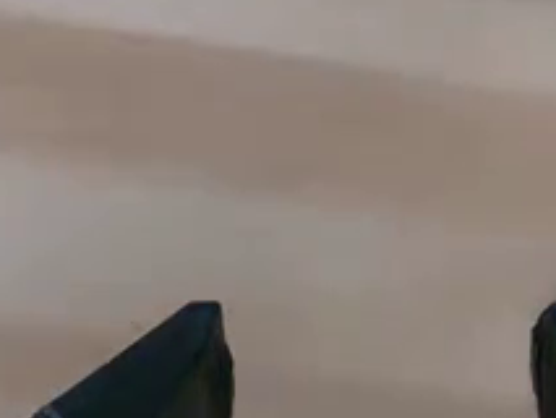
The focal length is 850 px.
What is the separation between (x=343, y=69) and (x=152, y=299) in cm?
8.6

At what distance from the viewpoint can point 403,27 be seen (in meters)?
0.251

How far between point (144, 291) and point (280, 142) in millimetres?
57

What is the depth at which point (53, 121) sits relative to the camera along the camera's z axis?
0.243 metres

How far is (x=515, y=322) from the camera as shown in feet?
0.778

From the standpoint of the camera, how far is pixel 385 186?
0.796 feet

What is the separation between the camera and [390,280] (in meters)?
0.238

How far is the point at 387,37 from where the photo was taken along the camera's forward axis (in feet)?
0.821

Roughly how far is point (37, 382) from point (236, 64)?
4.11 inches

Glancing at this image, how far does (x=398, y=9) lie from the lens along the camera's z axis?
252 millimetres

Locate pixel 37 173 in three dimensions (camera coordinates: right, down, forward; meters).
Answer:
(-0.067, -0.010, 0.240)

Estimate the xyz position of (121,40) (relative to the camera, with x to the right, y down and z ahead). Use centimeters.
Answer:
(-4.5, -4.9, 24.7)

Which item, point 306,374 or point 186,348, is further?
point 306,374

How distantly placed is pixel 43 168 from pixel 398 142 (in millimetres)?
101

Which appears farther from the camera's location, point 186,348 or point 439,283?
point 439,283

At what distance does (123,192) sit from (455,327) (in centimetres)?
10.0

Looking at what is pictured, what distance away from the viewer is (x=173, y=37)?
24.8cm

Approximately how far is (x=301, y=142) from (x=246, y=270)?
0.040 metres

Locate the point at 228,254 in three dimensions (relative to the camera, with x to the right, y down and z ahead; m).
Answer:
(-0.013, 0.013, 0.238)

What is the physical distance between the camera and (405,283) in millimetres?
238

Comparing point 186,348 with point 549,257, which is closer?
point 186,348
